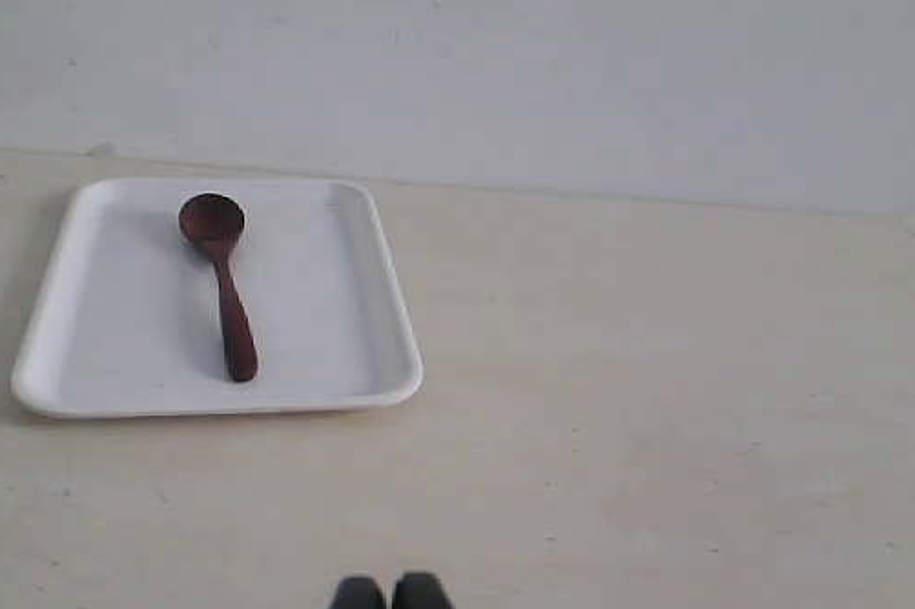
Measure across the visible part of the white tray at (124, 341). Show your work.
Actual size ≈ 19.6 cm
Opposite edges: (39, 298), (401, 298)
Size in pixels = 401 - 39 = 362 px
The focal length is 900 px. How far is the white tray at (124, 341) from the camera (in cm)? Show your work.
Depth = focal length · actual size / size in pixels = 900 · 19.6 / 362 = 48.7 cm
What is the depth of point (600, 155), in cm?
65.3
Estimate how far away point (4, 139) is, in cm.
66.0
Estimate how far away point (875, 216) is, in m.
0.667
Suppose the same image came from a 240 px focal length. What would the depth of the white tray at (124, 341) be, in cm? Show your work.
Depth = focal length · actual size / size in pixels = 240 · 19.6 / 362 = 13.0 cm
